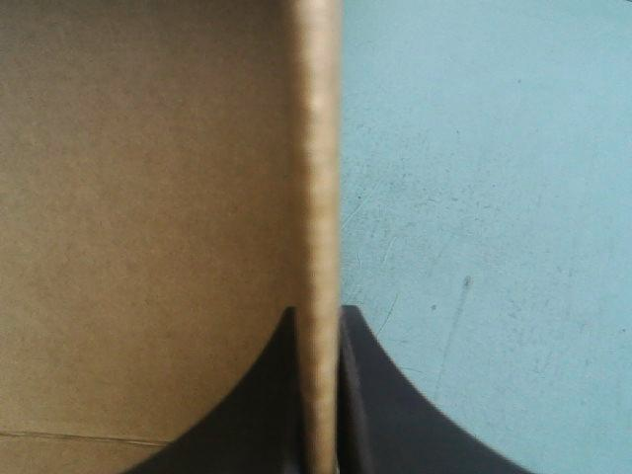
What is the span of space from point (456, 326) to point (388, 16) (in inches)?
12.73

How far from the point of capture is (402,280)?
42.5 cm

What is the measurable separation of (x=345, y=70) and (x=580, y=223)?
0.866 ft

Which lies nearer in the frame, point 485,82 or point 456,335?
point 456,335

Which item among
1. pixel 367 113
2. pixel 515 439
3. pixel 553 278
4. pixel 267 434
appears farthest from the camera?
pixel 367 113

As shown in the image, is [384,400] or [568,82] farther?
[568,82]

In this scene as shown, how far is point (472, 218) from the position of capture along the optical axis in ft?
1.455

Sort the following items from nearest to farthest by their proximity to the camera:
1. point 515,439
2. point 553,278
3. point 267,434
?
point 267,434 < point 515,439 < point 553,278

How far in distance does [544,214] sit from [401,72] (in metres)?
0.194

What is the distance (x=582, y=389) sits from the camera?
1.302 feet

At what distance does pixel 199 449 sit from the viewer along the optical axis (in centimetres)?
6.5

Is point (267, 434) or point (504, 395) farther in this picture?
point (504, 395)

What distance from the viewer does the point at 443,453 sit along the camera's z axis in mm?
63

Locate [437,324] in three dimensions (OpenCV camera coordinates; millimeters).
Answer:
(104, 93, 412)

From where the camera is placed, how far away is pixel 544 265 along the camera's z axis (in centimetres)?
43.0

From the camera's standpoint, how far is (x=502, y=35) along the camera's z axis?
20.05 inches

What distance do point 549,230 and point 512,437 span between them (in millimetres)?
179

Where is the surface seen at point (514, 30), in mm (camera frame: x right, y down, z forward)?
(208, -192, 512)

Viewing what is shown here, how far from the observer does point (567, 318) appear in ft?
1.362

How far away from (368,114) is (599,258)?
9.64 inches

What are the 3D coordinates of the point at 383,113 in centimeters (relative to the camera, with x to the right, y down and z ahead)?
(6.8, -10.0, 48.0)

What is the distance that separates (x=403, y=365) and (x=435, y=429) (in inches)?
13.68

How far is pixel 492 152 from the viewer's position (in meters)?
0.465
